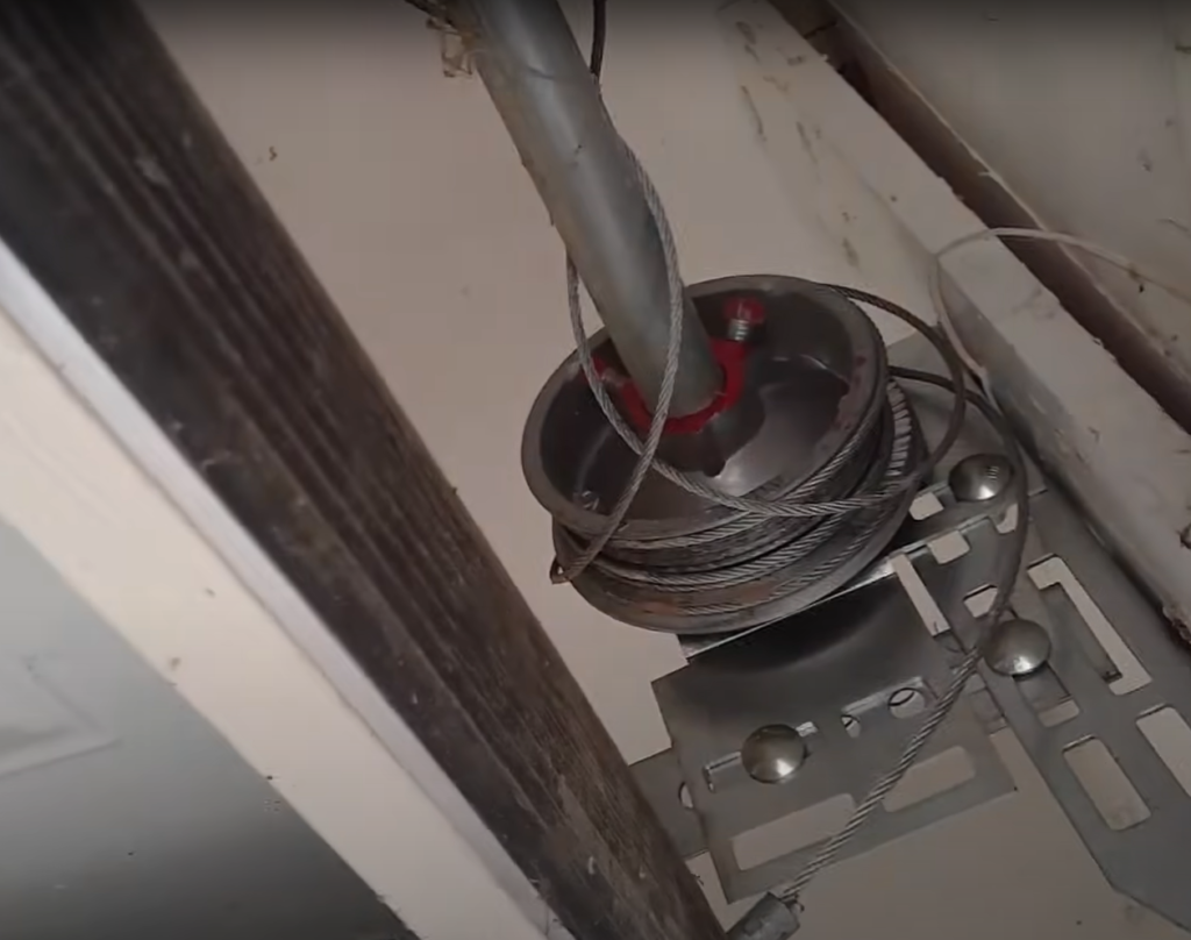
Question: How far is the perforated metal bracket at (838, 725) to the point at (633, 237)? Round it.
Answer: approximately 18 centimeters

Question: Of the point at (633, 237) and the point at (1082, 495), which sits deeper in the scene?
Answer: the point at (1082, 495)

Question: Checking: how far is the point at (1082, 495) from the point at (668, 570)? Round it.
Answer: approximately 15 centimeters

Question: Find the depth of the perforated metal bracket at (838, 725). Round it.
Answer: approximately 66 centimeters

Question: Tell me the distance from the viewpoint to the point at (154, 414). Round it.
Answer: approximately 44 centimeters

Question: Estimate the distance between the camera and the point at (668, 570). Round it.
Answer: approximately 65 centimeters

